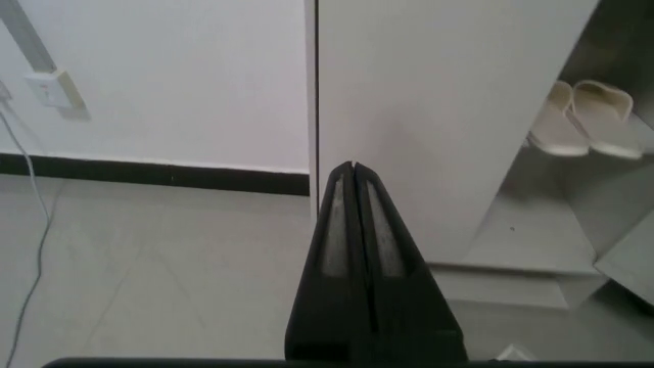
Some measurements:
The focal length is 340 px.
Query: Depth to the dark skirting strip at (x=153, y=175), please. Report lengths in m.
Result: Close to 0.759m.
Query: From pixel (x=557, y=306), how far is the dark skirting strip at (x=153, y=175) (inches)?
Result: Approximately 33.8in.
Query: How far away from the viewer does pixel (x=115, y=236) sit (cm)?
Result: Somewhere near 69.5cm.
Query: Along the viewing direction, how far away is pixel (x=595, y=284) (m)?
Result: 0.523m from the camera.
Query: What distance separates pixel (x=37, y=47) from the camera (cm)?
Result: The depth is 58.1cm.
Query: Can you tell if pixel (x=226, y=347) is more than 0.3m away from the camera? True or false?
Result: true
